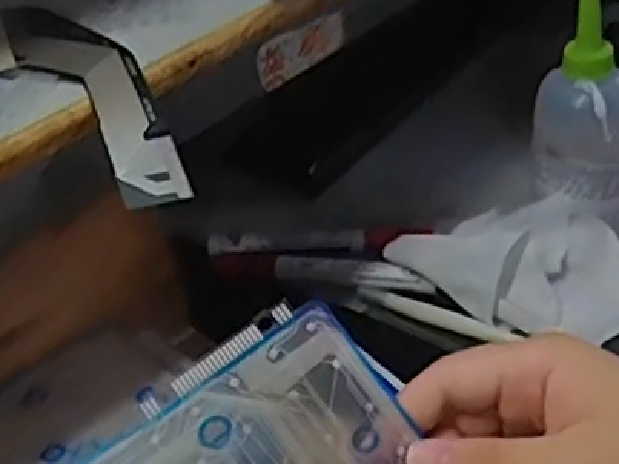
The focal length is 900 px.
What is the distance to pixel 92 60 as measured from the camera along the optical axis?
0.334 meters

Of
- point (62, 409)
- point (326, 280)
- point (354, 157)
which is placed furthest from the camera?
point (354, 157)

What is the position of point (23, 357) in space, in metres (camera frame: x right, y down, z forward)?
(-0.136, 0.060, 0.434)

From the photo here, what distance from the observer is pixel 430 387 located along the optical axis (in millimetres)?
320

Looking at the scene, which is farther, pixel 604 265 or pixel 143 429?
pixel 604 265

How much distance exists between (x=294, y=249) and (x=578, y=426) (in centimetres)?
28.3

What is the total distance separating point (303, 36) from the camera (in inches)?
15.05

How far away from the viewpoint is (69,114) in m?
0.309

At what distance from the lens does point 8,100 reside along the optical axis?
0.315 m

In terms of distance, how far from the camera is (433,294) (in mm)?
501

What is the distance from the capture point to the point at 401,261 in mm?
508

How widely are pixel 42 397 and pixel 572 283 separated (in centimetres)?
29.0

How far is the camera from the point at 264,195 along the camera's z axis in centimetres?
66.7

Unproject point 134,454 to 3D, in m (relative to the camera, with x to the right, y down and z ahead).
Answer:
(-0.060, 0.076, 0.312)

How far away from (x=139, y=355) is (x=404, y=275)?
0.158 meters

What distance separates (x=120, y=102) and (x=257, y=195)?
0.354 meters

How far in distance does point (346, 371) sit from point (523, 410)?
2.51 inches

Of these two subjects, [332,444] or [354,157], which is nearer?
[332,444]

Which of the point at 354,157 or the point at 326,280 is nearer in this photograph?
the point at 326,280

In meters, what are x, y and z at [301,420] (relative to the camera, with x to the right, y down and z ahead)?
(-0.003, 0.066, 0.316)

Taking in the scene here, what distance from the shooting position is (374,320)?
0.511 m

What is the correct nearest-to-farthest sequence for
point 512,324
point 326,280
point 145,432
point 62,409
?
point 145,432 < point 62,409 < point 512,324 < point 326,280

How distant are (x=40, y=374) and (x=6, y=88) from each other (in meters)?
0.166
